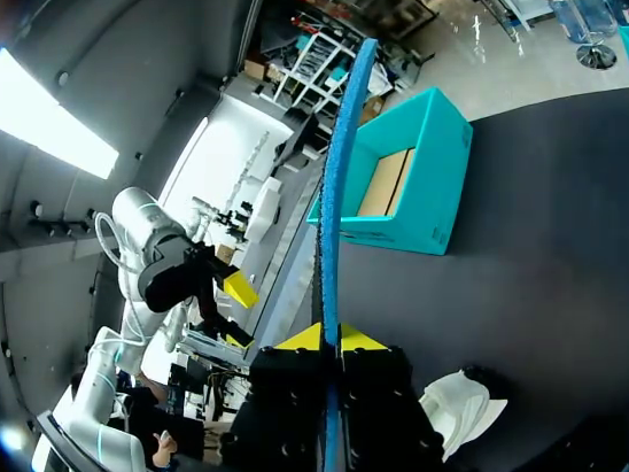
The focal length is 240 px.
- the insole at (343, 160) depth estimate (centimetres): 8.0
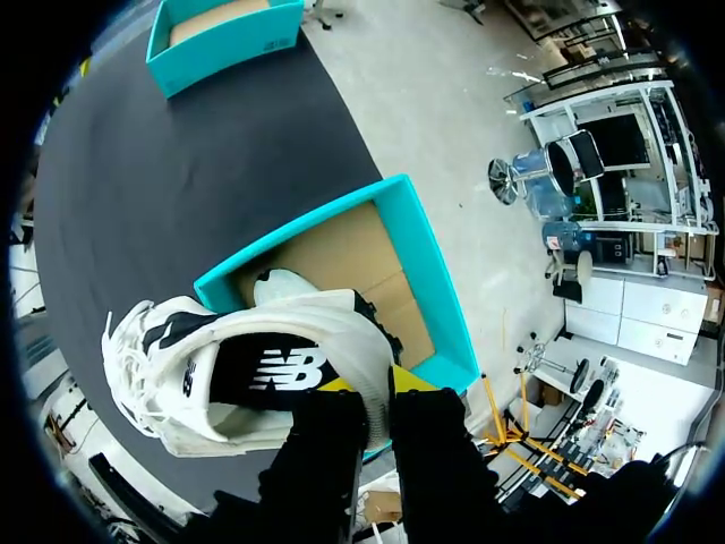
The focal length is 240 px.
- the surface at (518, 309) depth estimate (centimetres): 181.2
